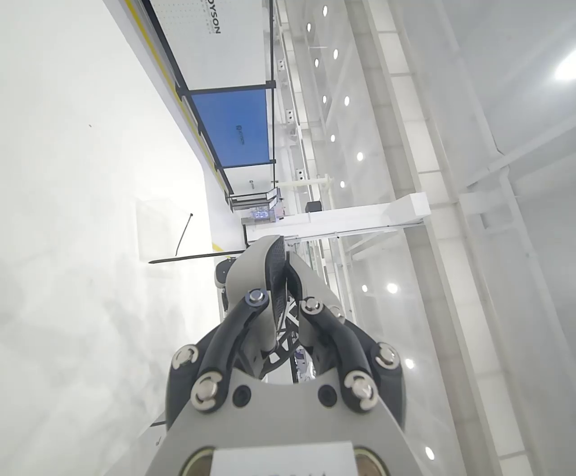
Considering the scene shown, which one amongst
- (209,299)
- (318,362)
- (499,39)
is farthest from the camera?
(499,39)

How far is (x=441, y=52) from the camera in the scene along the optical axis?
9.021ft

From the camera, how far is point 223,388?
0.197ft

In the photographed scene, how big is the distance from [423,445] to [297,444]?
5.322 m

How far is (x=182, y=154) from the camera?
1.655 feet

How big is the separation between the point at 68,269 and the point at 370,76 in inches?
199.38

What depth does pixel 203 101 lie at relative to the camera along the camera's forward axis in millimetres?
2118

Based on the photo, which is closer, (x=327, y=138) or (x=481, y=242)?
(x=481, y=242)

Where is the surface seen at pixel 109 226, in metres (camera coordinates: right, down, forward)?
(-0.212, -0.031, 0.242)

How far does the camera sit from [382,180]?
147.18 inches

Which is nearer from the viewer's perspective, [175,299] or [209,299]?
[175,299]

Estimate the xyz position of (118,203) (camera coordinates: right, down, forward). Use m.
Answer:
(-0.218, -0.063, 0.262)

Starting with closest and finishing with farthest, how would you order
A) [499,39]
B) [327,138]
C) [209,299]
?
[209,299] → [499,39] → [327,138]

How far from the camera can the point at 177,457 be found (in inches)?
1.95

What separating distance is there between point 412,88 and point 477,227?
7.831 ft

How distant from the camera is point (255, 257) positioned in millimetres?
106

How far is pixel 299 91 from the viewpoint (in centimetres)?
496.7

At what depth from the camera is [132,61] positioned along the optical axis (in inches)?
12.85

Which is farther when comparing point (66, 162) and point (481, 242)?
point (481, 242)

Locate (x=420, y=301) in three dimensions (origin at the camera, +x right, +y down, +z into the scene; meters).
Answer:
(2.257, 0.829, 3.373)

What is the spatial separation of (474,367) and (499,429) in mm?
862

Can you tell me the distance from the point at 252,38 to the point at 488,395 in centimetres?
477.8

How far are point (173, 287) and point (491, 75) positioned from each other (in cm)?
392.1
